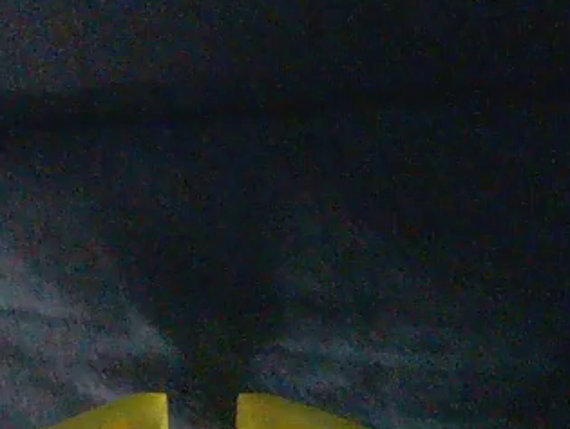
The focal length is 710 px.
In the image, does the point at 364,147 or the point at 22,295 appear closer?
the point at 364,147

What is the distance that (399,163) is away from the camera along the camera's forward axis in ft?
0.245

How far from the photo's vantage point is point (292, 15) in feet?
0.242

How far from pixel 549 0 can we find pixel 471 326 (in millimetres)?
35

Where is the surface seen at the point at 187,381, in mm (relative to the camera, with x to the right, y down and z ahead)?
(-13, 22, 95)

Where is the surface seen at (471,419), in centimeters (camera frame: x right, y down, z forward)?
(2.1, 2.4, 8.8)

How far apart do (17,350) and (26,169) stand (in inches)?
1.19

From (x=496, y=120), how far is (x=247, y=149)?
0.084 feet

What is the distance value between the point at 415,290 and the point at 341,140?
0.018 meters

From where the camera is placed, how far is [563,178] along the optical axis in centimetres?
7.2

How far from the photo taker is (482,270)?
0.253 feet

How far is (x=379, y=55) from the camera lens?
7.3 centimetres

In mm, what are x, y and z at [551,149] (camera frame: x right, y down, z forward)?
(25, -6, 71)

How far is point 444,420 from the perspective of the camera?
0.089 metres

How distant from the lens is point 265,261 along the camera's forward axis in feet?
0.270

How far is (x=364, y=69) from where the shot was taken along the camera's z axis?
0.073m

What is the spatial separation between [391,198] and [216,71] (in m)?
0.024

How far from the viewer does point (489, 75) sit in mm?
70
